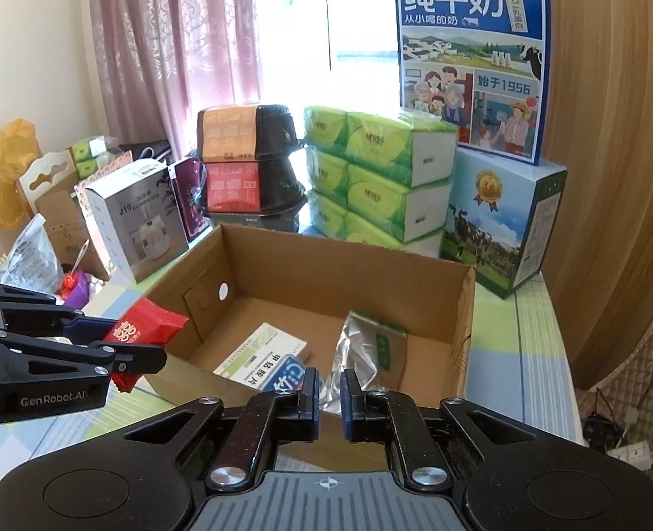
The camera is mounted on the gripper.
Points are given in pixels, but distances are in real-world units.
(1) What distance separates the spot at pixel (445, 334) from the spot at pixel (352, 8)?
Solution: around 1.504 m
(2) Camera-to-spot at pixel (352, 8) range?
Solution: around 1.239 m
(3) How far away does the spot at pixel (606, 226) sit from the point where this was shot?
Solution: around 0.525 m
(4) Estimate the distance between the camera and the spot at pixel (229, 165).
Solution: around 0.543 m
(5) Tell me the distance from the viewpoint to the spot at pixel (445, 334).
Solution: around 0.418 m
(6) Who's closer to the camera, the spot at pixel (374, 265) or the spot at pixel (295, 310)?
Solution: the spot at pixel (374, 265)
